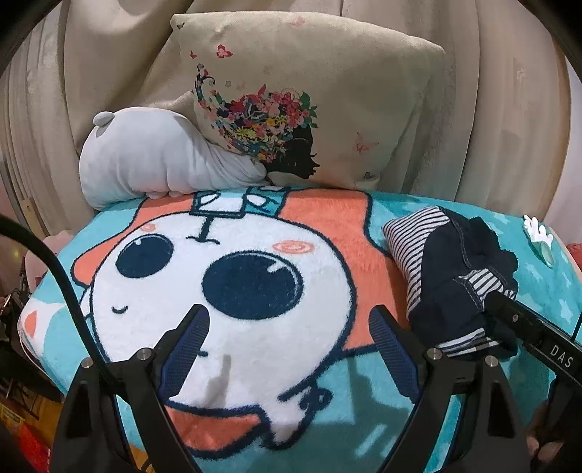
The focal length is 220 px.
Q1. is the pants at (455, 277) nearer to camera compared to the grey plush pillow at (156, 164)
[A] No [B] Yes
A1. B

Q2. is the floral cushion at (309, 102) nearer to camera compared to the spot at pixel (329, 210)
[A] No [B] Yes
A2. B

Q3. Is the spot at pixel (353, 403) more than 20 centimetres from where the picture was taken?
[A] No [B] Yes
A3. A

